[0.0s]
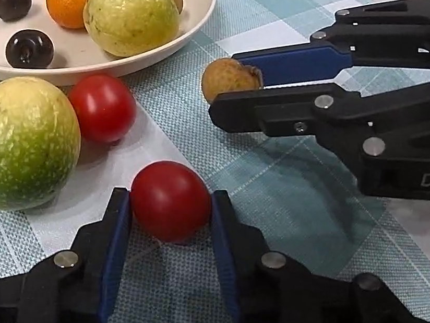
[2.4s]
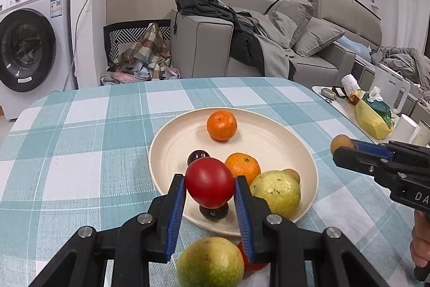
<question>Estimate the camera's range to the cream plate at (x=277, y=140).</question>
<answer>28 centimeters.</answer>
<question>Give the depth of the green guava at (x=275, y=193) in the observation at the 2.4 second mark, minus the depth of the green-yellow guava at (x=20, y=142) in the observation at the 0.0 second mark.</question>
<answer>6 centimeters.</answer>
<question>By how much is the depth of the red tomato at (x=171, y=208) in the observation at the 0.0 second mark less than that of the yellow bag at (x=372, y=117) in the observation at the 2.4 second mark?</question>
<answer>39 centimeters.</answer>
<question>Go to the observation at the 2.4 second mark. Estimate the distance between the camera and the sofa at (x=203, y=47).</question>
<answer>88 centimeters.</answer>
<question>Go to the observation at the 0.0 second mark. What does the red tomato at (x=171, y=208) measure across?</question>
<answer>3 centimeters.</answer>
